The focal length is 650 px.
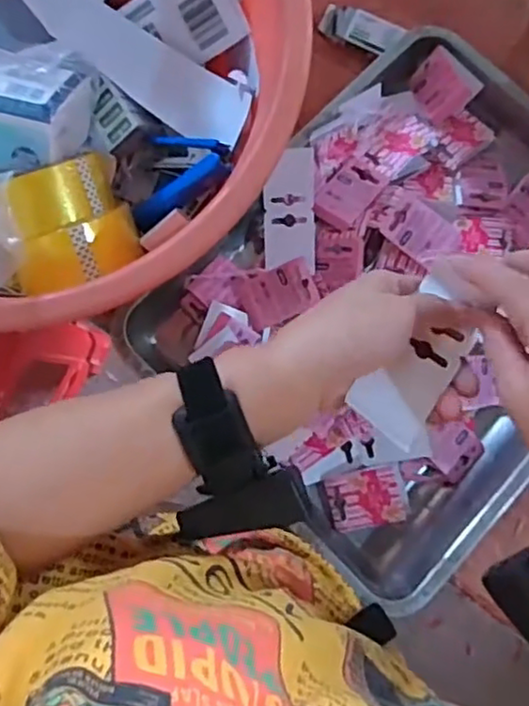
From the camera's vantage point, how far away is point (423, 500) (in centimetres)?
59.7

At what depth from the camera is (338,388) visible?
370 millimetres

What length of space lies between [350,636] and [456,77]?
0.494 metres

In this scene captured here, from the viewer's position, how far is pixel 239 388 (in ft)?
1.133

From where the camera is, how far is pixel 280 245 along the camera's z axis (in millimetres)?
589

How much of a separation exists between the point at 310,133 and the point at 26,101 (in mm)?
254

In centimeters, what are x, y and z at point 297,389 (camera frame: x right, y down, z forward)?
(1.6, 1.8, 35.8)

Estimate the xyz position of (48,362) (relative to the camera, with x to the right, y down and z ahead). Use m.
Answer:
(-0.309, 0.009, 0.894)

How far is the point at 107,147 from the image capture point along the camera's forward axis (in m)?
0.542

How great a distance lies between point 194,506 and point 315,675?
0.102 metres

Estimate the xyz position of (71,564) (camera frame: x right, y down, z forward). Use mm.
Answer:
(-115, 121, 384)

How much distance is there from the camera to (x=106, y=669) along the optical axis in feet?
0.752

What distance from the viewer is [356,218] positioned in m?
0.586

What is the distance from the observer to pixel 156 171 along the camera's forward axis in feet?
1.910

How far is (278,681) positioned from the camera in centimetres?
28.7

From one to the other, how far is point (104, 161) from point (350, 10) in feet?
1.032
